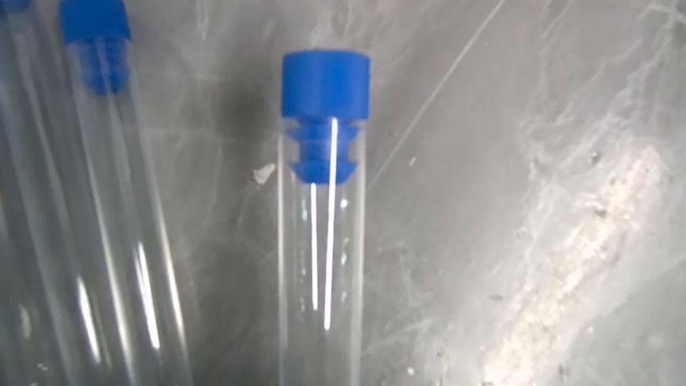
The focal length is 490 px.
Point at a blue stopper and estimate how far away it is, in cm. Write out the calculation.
Pixel: (95, 27)
Opposite edges: (73, 48), (130, 37)
Span in pixels = √((130 − 73)² + (48 − 37)²) = 58 px
Real span ≈ 1.3 cm
Depth = focal length × real span ÷ span in pixels = 490 × 1.3 ÷ 58 = 11.0 cm
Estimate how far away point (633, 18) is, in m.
0.120
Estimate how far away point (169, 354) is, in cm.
12.6
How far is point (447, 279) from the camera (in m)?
0.123
